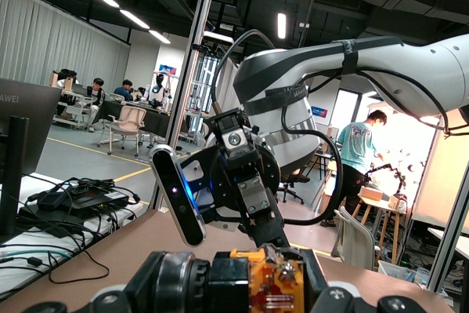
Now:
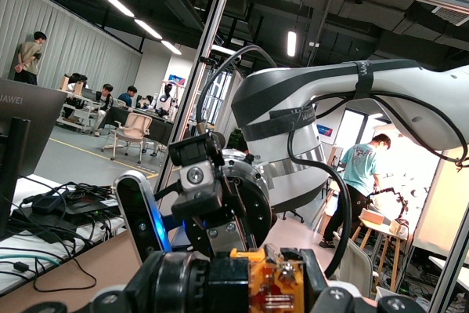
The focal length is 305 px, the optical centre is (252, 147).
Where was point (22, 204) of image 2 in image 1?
[27, 202]
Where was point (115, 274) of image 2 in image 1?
[127, 263]
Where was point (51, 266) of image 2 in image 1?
[63, 259]
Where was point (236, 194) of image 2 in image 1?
moved
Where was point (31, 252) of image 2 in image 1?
[42, 248]
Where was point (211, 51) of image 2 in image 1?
[203, 37]
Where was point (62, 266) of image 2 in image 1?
[74, 258]
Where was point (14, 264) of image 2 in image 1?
[27, 259]
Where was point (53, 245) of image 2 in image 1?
[63, 240]
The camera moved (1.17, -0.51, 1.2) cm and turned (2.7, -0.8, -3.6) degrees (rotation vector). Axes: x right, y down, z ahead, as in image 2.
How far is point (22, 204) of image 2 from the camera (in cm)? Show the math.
In image 1: (27, 202)
Lens distortion: small
With the camera's turn undone = (27, 202) rotated by (-2.7, 0.8, 3.6) degrees = (28, 202)
Shift in x = 28 - 22 = 6 px, too small to triangulate
Depth by eye ~ 101.2 cm
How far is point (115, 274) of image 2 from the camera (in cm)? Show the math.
In image 1: (127, 263)
Lens distortion: small
With the camera's turn undone = (127, 263) rotated by (-2.7, 0.8, 3.6) degrees = (122, 271)
Shift in x = 122 - 115 = 7 px, too small to triangulate
Depth by eye ~ 82.8 cm
